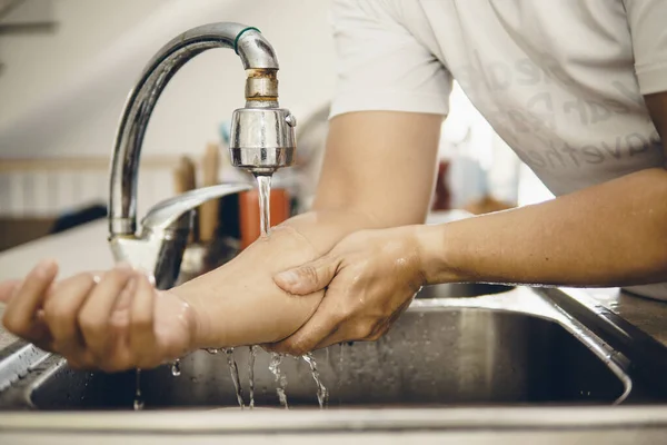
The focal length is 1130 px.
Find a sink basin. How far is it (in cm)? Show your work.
Location: (375, 368)
Opposite edges: (23, 391), (615, 368)
Size in pixels = sqrt((615 - 23)**2 + (391 - 368)**2) = 592 px
True size ~ 44.9 cm
Depth = focal length * true size / size in pixels = 1130 * 44.9 / 592 = 85.7 cm
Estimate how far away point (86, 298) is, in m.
0.61
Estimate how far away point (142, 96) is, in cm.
82.1
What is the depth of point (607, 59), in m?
0.76
